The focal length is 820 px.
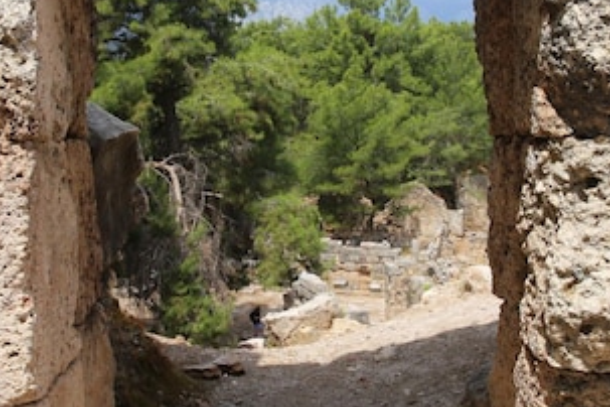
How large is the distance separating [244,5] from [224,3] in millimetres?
789

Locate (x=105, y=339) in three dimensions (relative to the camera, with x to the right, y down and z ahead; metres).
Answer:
(-0.93, 0.64, 3.85)

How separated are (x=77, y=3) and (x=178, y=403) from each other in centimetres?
241

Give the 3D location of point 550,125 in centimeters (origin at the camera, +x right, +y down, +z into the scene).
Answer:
(78, -25, 259)

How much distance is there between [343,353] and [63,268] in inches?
134

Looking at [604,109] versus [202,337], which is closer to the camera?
[604,109]

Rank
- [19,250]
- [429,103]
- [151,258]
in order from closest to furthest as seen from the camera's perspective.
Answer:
[19,250]
[151,258]
[429,103]

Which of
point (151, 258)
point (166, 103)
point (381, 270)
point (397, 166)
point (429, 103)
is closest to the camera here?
point (151, 258)

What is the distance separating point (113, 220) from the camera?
4632 mm

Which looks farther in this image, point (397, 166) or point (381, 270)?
point (397, 166)

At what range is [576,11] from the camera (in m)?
2.44

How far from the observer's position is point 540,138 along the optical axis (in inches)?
107

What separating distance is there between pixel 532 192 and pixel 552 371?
597mm

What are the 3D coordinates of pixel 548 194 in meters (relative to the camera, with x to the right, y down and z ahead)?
(0.79, -0.03, 2.63)

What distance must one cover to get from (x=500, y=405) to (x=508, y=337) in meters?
0.36

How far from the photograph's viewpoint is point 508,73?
11.0 feet

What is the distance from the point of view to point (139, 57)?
12197 millimetres

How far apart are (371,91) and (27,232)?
62.1ft

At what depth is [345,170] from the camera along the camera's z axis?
2041 cm

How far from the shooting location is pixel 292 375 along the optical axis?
18.3 feet

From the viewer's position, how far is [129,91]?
11794 mm

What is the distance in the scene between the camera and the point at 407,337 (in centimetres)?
613

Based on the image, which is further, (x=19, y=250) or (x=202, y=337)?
(x=202, y=337)
